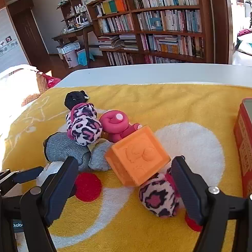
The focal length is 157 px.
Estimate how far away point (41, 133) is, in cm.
34.8
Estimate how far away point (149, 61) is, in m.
1.773
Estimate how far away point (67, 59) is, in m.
2.851
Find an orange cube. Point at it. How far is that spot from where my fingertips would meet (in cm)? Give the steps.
Where the fingertips would meet: at (125, 160), depth ≈ 12.9 cm
Orange cube: at (137, 155), depth ≈ 17.3 cm
Ahead = object depth − fingertip depth = 17.3 − 12.9 = 4.4 cm
Right of the fingertips ≈ 1.4 cm
Down from the fingertips ≈ 0.6 cm
Distance = √(ahead² + right² + down²) = √(4.4² + 1.4² + 0.6²) = 4.7 cm
